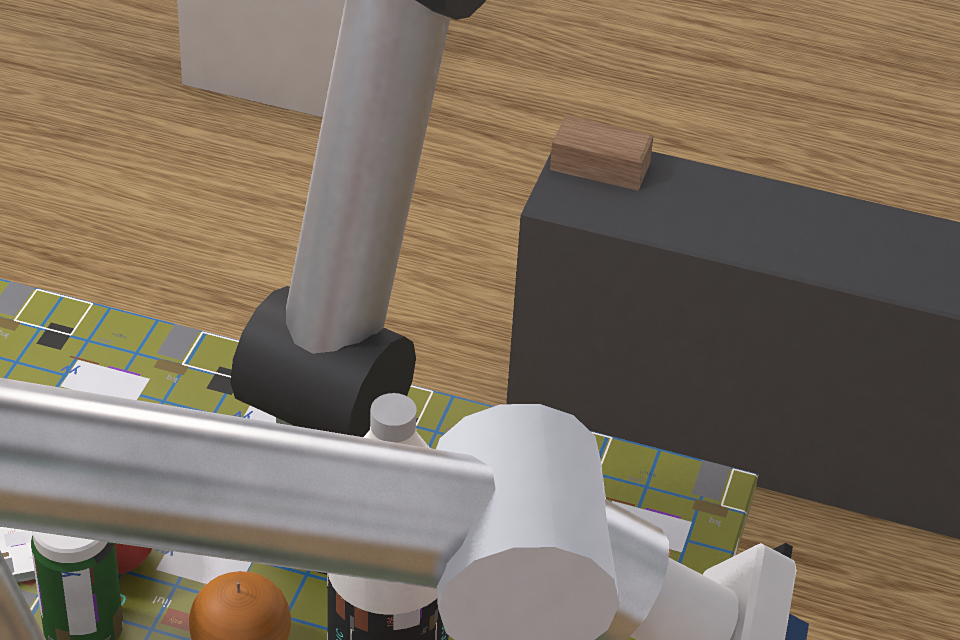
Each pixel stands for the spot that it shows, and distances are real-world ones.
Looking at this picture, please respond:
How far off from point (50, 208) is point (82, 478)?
2.332m

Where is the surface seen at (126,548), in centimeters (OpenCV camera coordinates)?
(-27.3, 17.6, 165.4)

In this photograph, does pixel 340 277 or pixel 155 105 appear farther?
pixel 155 105

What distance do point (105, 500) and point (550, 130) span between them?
2.514 metres

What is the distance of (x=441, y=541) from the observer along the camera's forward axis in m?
1.082

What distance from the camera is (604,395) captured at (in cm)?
290.3

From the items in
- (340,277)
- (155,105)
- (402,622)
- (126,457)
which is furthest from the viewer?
(155,105)

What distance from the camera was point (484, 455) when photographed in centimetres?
111.7

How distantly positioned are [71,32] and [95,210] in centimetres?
47.5

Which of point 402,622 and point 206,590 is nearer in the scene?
point 402,622

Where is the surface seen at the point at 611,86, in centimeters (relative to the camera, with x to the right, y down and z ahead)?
(22.0, -39.0, 358.9)

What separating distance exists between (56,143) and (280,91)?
36.7 centimetres

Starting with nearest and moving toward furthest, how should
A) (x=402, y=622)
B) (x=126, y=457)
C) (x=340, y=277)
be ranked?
1. (x=126, y=457)
2. (x=402, y=622)
3. (x=340, y=277)

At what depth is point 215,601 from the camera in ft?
5.219

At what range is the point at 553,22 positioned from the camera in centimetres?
371.8

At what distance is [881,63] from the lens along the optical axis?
3.672 metres

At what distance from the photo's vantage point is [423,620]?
1493 millimetres

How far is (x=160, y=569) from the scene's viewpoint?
1.699 meters

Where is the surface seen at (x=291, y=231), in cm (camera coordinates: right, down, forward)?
(-28.8, -13.5, 327.9)

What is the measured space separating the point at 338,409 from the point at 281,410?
0.056 m

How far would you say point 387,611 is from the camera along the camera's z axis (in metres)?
1.475

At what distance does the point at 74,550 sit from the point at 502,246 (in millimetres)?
1780

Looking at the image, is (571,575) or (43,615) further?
(43,615)
